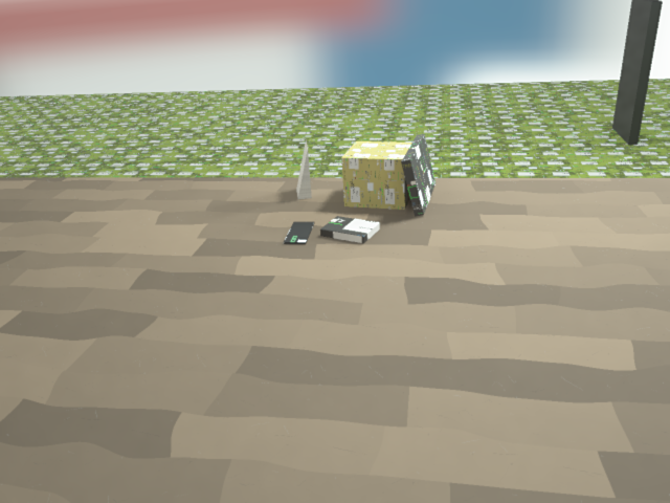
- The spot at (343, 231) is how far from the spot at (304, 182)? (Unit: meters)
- ~0.17 metres
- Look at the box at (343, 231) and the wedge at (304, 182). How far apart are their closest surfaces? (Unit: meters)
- ~0.11 metres
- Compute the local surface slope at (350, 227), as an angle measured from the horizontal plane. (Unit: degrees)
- ~1°
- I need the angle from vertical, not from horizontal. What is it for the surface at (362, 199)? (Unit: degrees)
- ~0°
